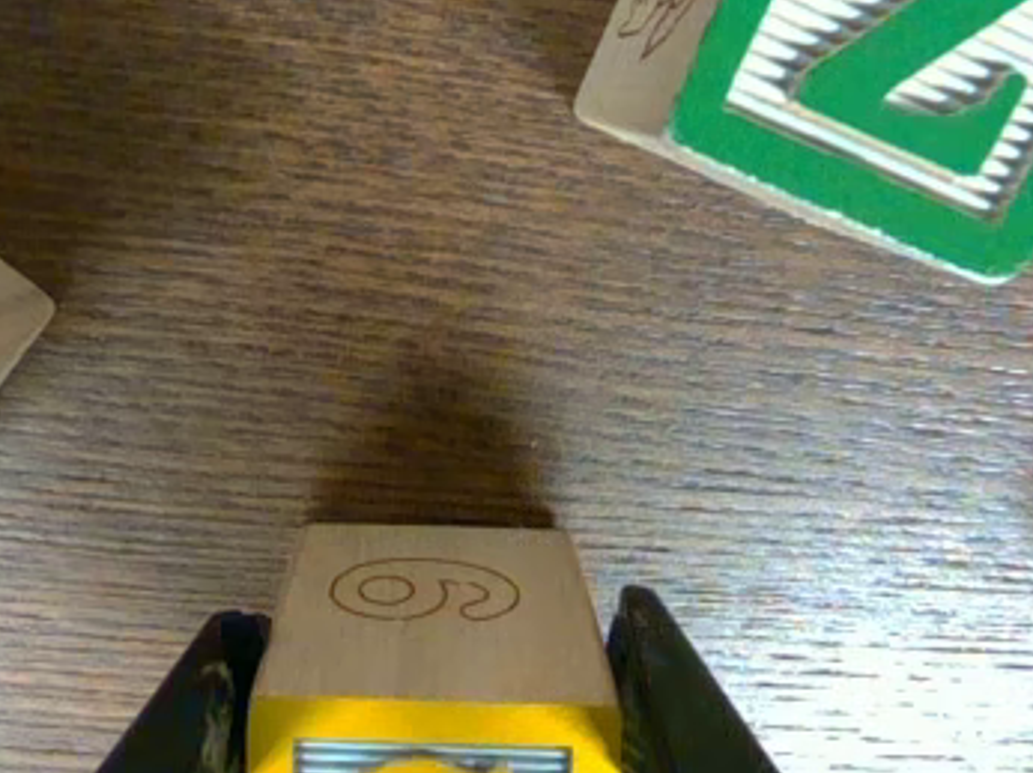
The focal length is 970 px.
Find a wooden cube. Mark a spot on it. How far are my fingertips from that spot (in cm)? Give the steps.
Where the fingertips would meet: at (403, 664), depth ≈ 9.5 cm
Wooden cube: at (434, 738), depth ≈ 7.7 cm
Forward = object depth - fingertip depth = 7.7 - 9.5 = -1.8 cm
Right of the fingertips ≈ 0.3 cm
Down from the fingertips ≈ 0.0 cm
Straight-line distance = √(forward² + right² + down²) = √((-1.8)² + 0.3² + 0.0²) = 1.8 cm
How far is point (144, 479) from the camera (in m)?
0.10
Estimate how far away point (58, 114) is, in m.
0.09
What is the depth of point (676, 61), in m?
0.07
